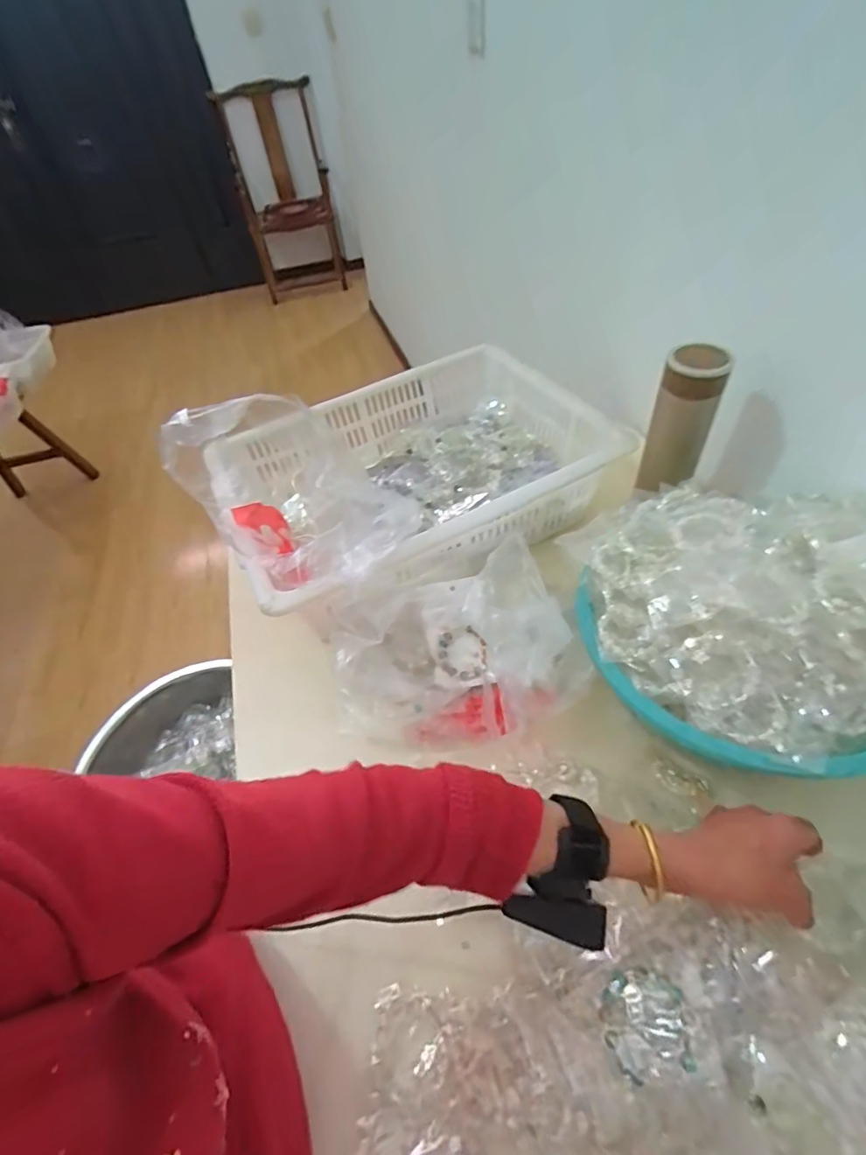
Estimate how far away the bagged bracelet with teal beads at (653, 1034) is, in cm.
34.0
